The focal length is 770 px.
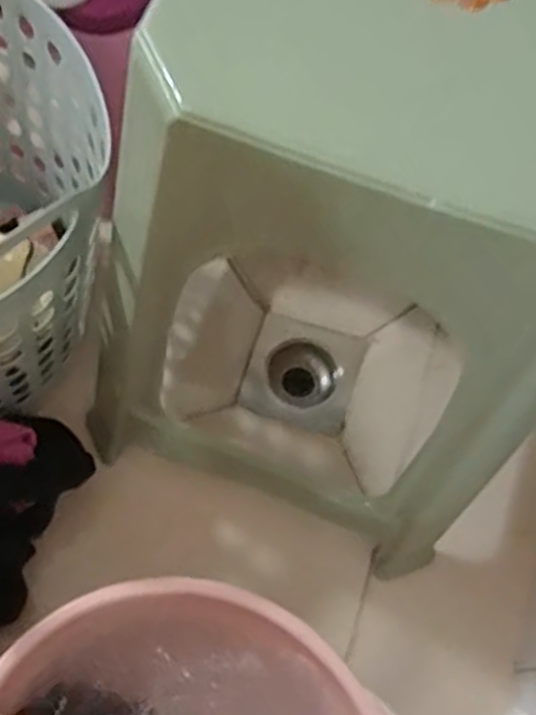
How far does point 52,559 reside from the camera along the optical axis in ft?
2.571

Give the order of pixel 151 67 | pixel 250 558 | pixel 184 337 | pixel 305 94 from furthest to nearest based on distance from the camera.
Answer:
pixel 184 337, pixel 250 558, pixel 305 94, pixel 151 67

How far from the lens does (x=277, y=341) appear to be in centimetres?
92.1

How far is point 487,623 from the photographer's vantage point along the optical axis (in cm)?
76.3

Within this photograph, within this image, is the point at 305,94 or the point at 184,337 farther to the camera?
the point at 184,337

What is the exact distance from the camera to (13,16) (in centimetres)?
69.8

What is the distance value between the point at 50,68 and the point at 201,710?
591 mm

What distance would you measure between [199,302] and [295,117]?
12.79 inches

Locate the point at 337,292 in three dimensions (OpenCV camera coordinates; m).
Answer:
(0.077, -0.071, 0.952)

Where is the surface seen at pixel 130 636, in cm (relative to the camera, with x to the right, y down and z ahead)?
(-11.9, 24.5, 63.8)

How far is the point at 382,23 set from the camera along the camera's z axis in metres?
0.594

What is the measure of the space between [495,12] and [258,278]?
380mm

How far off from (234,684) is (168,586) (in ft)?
0.334

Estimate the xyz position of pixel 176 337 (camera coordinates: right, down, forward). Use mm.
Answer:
(-106, -20, 872)

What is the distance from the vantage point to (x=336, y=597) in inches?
30.61

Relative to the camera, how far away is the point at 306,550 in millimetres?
771

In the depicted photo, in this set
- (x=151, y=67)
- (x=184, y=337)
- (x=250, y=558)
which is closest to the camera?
(x=151, y=67)

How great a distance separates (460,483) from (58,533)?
42.3 centimetres

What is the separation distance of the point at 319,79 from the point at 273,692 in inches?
18.97

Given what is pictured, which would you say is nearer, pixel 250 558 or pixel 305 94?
pixel 305 94

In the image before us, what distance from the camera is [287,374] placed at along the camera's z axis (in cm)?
93.4

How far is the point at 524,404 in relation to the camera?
0.505 metres

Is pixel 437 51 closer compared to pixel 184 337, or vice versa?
pixel 437 51
